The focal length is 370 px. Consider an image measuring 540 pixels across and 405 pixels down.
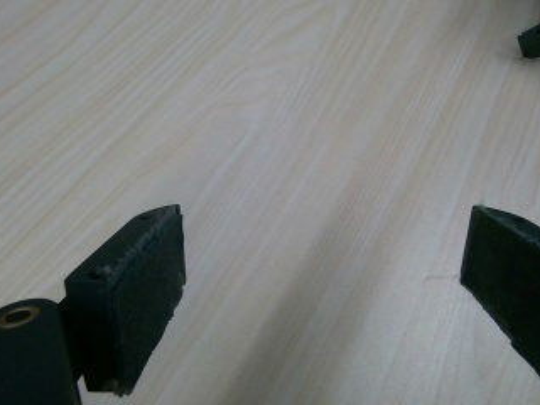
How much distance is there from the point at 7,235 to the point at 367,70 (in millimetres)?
227

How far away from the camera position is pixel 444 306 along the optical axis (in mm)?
174

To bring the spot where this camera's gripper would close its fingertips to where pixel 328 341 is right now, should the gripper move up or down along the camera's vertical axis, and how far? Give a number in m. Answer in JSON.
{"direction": "down", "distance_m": 0.057}

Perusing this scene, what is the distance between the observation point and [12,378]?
0.051 metres

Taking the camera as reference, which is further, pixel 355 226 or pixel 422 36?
pixel 422 36

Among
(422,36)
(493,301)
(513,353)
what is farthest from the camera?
(422,36)

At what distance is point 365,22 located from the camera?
25.9 centimetres

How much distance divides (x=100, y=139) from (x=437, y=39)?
0.234 m

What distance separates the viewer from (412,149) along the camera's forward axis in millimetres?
212

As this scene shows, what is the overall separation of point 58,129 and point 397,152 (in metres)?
0.197

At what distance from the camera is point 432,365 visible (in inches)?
6.38

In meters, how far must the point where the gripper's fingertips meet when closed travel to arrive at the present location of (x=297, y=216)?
0.081

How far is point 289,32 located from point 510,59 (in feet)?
0.514

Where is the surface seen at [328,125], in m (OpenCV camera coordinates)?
(0.035, -0.046, 0.219)

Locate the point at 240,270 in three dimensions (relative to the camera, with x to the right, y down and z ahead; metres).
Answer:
(-0.014, 0.034, 0.181)

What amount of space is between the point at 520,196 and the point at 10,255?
270 mm

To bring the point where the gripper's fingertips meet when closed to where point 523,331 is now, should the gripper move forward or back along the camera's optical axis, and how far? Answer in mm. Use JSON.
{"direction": "back", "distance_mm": 40}

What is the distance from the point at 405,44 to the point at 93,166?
216 mm

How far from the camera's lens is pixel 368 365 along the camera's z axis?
162mm

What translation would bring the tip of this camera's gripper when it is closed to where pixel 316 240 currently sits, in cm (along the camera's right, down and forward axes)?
(0.8, 1.2, 7.5)

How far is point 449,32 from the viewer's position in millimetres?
257

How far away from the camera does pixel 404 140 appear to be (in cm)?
21.5

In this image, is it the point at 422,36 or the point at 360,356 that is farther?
the point at 422,36

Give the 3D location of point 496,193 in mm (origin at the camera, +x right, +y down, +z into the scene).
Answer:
(129, -5, 200)

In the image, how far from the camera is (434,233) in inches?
7.46

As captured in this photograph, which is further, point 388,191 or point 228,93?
point 228,93

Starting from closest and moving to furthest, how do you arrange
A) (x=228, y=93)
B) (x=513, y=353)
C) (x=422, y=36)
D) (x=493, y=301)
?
(x=493, y=301), (x=513, y=353), (x=228, y=93), (x=422, y=36)
